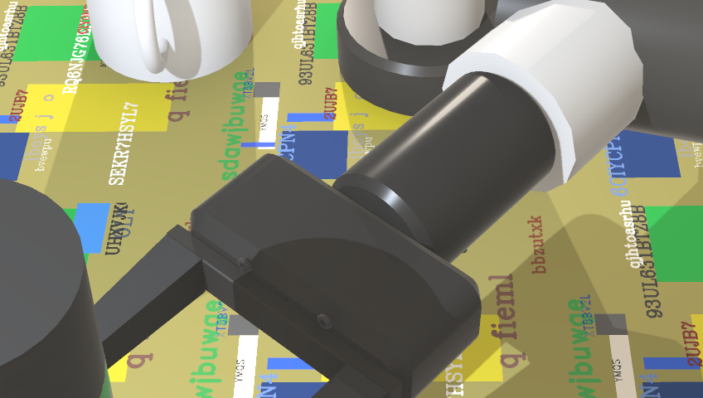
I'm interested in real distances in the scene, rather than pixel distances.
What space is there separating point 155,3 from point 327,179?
132mm

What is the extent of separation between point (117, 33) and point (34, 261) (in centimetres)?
49.0

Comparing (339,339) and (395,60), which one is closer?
(339,339)

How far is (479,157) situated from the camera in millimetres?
496

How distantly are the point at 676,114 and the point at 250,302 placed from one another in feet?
0.58

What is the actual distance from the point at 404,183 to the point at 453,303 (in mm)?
45

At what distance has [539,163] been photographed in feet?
1.69

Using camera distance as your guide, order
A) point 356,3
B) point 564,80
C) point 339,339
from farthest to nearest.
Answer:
point 356,3 > point 564,80 > point 339,339

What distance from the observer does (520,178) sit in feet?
1.67

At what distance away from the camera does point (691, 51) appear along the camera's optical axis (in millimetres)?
527

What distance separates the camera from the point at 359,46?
79.3 centimetres

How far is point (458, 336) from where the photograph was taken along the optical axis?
0.47 m

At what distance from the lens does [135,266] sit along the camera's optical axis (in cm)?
47.9

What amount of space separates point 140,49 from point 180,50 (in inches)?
1.91

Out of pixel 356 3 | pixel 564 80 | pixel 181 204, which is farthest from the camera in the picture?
pixel 356 3

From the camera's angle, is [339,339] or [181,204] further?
[181,204]

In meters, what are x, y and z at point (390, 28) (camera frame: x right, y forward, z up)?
(0.021, 0.794, 0.090)

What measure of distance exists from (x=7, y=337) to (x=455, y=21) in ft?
1.61

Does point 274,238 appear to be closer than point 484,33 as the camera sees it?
Yes

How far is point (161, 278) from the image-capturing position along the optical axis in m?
0.47

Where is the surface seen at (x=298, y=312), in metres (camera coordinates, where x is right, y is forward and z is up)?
(-0.017, 0.466, -0.035)

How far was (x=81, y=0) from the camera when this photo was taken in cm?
88.6

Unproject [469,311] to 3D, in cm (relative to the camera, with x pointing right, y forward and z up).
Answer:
(3.6, 46.4, -3.5)
